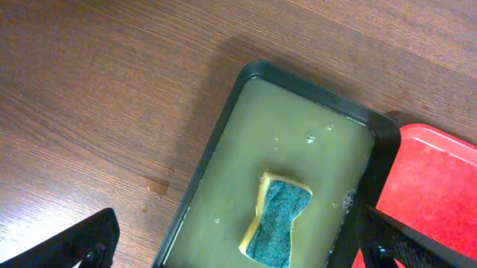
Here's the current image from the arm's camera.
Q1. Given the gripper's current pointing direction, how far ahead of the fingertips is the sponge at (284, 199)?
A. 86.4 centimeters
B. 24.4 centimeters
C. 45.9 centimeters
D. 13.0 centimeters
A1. D

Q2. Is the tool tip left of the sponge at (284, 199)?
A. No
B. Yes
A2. B

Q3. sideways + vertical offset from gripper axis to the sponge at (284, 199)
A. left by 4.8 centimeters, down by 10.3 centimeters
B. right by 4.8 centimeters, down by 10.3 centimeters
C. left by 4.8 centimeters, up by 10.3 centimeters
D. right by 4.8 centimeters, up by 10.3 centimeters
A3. B

